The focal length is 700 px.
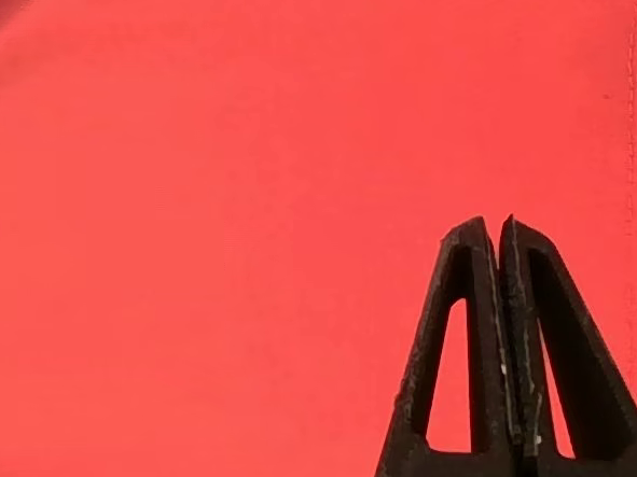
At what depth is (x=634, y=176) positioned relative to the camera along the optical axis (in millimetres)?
166

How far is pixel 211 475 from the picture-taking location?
236mm

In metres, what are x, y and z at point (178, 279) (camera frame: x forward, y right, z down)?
(0.233, -0.044, 0.014)

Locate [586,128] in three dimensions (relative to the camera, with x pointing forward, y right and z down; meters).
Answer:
(0.167, 0.068, -0.028)

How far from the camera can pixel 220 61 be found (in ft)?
0.696

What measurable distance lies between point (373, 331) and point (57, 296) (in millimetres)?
116

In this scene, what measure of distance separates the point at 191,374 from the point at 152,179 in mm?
64

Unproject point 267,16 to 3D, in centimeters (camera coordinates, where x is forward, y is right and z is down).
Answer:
(20.3, -1.3, -6.2)

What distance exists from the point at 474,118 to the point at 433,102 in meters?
0.012

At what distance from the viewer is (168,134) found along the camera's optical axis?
8.82 inches

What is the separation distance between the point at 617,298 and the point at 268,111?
0.369 feet

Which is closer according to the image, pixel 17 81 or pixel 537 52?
pixel 537 52

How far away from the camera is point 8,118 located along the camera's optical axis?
246 mm

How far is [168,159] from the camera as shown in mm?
226

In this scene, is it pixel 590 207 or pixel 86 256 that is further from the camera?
pixel 86 256

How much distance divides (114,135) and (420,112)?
0.100 m

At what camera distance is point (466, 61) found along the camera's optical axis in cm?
18.1

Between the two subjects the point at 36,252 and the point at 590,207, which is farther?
the point at 36,252

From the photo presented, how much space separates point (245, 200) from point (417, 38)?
0.072 m

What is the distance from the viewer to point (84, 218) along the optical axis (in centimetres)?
24.4

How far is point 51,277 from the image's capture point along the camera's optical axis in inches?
10.00
